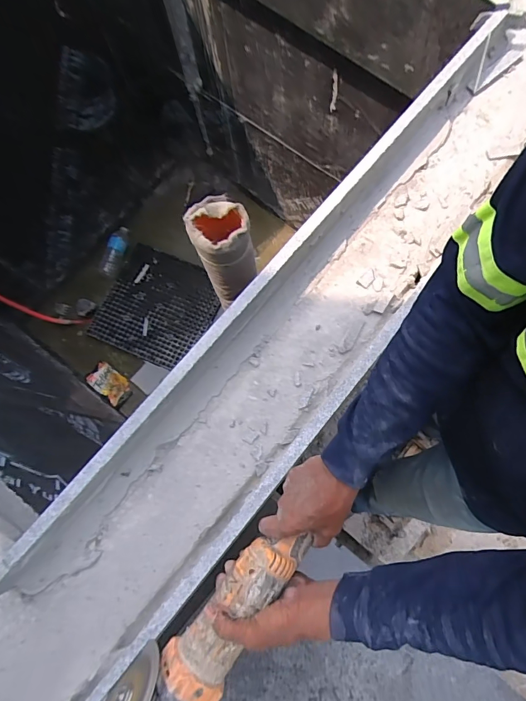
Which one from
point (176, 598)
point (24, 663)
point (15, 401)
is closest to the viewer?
point (176, 598)

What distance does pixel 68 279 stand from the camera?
71.00 inches

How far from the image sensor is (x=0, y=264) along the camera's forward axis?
1.54 meters

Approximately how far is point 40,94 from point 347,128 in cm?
92.2

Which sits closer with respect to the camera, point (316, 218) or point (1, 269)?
point (316, 218)

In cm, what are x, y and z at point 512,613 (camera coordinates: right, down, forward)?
(20.6, 21.7, 29.3)

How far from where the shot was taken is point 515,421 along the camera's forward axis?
341 mm

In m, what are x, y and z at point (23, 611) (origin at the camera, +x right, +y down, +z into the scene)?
(-0.314, 0.350, 0.539)

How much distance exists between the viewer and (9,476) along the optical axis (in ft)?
2.44

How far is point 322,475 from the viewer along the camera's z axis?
44.2 cm

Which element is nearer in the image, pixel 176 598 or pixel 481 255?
pixel 481 255

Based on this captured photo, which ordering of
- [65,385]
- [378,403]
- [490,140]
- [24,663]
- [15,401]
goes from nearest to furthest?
[378,403] < [24,663] < [490,140] < [15,401] < [65,385]

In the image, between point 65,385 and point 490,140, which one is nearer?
point 490,140

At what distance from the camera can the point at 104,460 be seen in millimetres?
527

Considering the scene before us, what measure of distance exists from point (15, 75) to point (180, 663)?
1.47 metres

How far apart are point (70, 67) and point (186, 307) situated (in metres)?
0.86

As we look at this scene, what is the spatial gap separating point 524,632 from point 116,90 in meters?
1.76

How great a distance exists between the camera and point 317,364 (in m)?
0.60

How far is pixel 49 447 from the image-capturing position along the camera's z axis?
3.100 ft

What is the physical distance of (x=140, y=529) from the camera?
21.86 inches

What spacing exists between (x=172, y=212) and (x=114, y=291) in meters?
0.46

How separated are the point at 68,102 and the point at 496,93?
128.4 cm

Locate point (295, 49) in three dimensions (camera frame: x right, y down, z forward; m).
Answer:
(0.093, -0.783, 1.063)
